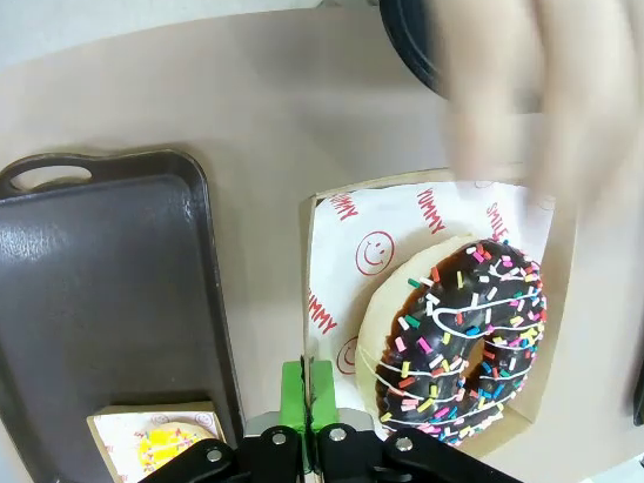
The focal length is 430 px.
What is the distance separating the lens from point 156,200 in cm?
32.8

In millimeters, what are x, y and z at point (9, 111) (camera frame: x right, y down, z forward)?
(-278, -119, 297)

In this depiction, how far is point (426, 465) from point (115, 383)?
363 mm

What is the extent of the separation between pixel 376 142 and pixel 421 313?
0.225 metres

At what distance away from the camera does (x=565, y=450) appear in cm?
45.6

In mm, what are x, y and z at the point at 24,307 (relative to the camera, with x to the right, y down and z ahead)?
(-285, 61, 335)

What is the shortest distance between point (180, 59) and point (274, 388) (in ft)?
0.992

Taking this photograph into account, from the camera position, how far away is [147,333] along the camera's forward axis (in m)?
0.350

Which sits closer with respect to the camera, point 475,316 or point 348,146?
point 475,316

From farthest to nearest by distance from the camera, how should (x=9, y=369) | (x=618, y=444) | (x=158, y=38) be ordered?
(x=618, y=444) → (x=9, y=369) → (x=158, y=38)

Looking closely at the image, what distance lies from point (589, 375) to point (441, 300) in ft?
1.393

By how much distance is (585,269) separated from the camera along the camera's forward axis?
39.2 cm

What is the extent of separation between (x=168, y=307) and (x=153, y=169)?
0.384 feet

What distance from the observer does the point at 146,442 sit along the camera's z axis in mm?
353

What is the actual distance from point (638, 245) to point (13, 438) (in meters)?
0.752

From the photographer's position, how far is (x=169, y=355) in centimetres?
35.7

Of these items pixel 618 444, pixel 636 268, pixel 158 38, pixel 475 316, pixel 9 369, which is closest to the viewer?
pixel 475 316

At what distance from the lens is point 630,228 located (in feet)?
1.275

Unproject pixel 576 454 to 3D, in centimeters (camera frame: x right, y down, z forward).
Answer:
(35.2, 28.9, 46.2)

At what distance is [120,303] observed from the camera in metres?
0.343

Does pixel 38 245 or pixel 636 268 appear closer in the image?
pixel 38 245

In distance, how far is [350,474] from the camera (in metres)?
0.084
